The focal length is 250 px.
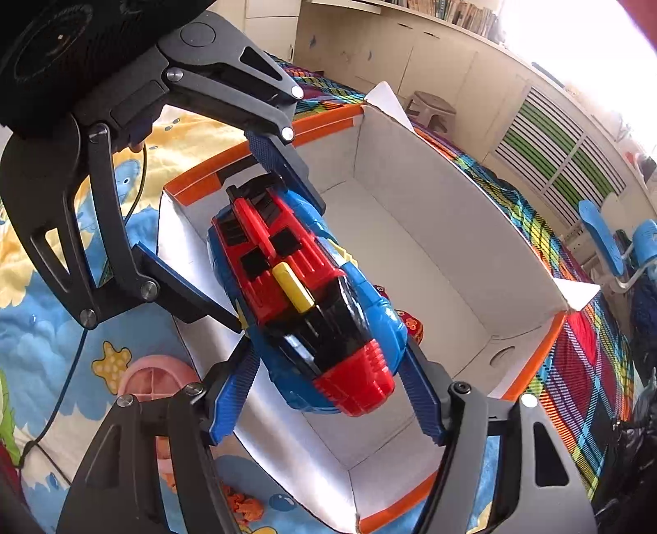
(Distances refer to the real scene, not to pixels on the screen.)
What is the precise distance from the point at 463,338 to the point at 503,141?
1569 millimetres

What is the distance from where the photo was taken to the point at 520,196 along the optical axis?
370 millimetres

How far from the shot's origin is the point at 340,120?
17.0 cm

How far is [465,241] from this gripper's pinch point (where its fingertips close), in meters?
0.121

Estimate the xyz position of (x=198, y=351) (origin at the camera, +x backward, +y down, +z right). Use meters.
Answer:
(-0.101, 0.038, -0.059)

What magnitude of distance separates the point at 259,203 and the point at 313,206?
23 millimetres

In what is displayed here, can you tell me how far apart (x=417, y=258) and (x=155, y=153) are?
13.15 inches

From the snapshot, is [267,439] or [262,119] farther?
[267,439]

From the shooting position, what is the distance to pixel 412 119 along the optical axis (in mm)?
460

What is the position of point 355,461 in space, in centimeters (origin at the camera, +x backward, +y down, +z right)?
(-13.9, 13.6, 2.2)

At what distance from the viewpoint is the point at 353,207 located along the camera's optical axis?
23.1cm

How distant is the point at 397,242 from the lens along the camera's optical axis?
216mm

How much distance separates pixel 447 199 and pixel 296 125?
0.389 feet

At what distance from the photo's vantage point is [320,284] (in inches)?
3.41

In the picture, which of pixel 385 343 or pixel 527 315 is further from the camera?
pixel 527 315

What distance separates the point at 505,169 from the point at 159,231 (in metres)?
1.742

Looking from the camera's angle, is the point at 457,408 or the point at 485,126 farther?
the point at 485,126

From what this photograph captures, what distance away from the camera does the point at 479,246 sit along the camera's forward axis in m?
0.153

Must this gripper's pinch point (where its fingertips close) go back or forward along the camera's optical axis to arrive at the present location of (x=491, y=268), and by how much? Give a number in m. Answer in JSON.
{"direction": "forward", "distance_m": 0.021}

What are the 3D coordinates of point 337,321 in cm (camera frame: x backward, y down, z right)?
(-8.3, 1.8, 0.4)

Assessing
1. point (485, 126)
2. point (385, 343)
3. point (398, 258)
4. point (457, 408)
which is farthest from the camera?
point (485, 126)

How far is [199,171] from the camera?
0.136m

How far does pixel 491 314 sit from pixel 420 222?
0.097 meters

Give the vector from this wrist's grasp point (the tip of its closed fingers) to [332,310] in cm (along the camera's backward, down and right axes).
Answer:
(4.6, -2.2, 0.1)

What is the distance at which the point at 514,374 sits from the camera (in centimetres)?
10.3

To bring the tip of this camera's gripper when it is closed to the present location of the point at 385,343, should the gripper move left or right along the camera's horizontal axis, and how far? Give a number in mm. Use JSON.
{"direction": "right", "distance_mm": 22}

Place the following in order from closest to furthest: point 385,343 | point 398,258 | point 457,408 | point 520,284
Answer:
1. point 457,408
2. point 385,343
3. point 520,284
4. point 398,258
